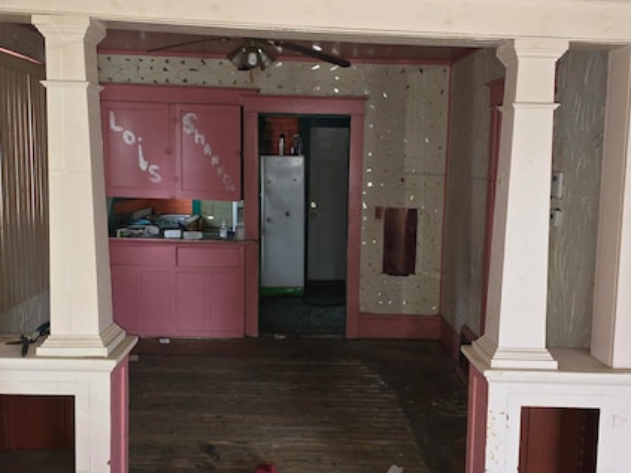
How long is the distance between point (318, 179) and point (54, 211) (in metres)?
5.88

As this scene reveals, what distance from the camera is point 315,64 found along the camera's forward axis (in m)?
5.90

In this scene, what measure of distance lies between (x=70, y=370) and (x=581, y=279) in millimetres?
2235

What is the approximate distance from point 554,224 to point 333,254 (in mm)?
5153

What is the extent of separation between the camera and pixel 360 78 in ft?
19.4

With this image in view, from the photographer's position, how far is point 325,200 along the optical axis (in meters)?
8.14

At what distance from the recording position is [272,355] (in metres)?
5.56

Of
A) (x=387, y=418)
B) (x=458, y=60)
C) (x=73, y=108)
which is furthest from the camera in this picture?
(x=458, y=60)

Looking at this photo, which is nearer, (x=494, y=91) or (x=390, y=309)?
(x=494, y=91)

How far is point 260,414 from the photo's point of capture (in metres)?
4.32

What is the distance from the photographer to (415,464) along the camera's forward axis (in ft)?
12.0

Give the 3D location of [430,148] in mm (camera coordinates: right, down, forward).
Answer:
(1057, -809, 6003)

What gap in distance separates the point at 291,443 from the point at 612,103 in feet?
8.47

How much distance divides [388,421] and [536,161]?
2.40 m

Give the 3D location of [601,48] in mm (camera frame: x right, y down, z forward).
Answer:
(1101, -722, 2521)

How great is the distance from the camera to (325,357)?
219 inches

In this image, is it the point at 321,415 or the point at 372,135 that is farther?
the point at 372,135

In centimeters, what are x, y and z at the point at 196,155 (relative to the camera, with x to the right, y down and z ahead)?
(-109, -73, 592)

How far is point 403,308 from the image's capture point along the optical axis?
6.14 metres

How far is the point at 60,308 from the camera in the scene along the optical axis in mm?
2390

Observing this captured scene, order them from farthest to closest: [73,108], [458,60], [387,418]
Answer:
[458,60] > [387,418] > [73,108]

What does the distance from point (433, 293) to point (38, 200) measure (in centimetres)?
359

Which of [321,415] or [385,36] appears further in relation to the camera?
[321,415]
